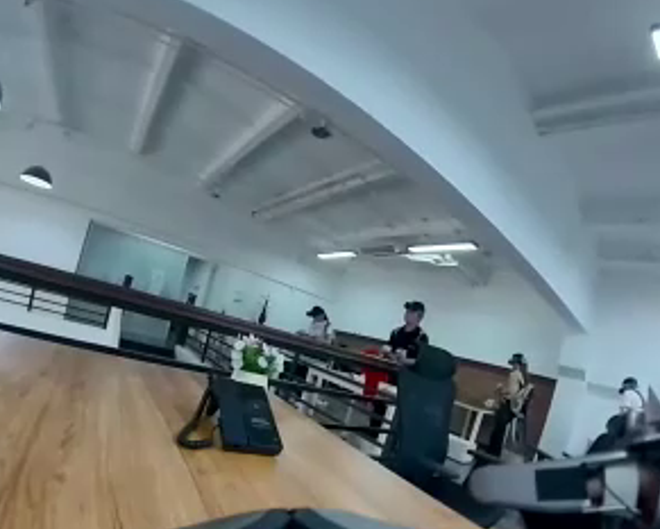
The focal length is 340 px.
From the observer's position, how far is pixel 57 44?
3.28 meters

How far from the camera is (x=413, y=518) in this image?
0.51 m

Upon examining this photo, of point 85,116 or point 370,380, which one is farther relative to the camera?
point 85,116

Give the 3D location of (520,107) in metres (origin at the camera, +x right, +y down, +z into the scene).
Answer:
(1.937, -1.623, 3.309)

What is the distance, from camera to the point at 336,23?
188.3cm

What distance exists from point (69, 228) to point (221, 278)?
114.30 inches

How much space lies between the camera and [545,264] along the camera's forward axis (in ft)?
11.49

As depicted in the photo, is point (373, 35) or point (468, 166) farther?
point (468, 166)

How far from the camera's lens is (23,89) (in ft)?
13.27

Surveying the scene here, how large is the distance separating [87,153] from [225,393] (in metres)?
6.48

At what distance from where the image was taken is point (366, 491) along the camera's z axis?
581 mm

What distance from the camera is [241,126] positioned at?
4.78 metres

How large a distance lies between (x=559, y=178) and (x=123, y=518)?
4856 millimetres

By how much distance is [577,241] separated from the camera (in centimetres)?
431.1

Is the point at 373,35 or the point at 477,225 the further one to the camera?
the point at 477,225

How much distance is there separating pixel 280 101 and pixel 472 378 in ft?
17.18

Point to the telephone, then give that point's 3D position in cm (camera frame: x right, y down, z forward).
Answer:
[243, 416], at (-17.6, 31.6, 65.0)

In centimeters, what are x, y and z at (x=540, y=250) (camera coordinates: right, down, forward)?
(220.8, -20.2, 344.8)
